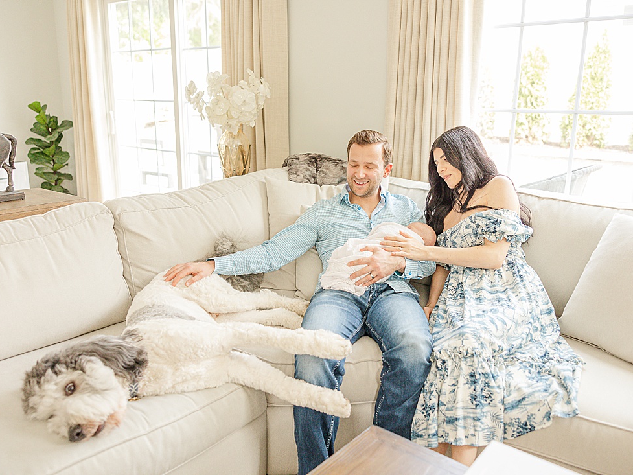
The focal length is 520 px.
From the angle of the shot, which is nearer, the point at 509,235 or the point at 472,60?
the point at 509,235

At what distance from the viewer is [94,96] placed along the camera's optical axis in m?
4.68

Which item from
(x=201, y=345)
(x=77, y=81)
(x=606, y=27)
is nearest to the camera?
(x=201, y=345)

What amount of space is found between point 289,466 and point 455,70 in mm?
1951

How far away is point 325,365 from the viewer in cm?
162

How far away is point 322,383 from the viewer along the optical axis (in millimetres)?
1609

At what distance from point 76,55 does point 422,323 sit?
4281 mm

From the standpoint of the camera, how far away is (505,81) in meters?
2.74

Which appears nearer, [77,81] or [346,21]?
[346,21]

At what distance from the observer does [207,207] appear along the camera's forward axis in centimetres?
228

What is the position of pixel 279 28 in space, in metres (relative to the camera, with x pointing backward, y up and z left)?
(-3.29, 1.31, 0.23)

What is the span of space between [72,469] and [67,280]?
30.5 inches

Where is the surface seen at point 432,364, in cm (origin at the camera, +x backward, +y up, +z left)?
(-165, -40, -37)

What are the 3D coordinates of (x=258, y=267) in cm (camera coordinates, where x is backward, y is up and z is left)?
(-208, -12, 23)

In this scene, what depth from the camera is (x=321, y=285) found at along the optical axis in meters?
2.04

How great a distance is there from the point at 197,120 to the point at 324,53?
1.42 m

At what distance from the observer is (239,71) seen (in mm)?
3473

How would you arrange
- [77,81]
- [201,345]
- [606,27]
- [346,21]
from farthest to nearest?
[77,81]
[346,21]
[606,27]
[201,345]

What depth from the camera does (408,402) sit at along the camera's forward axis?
5.31ft

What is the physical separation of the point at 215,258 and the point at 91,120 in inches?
131

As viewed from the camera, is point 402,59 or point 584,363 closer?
point 584,363

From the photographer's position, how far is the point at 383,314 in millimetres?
1873

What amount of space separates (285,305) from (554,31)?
1.87 meters
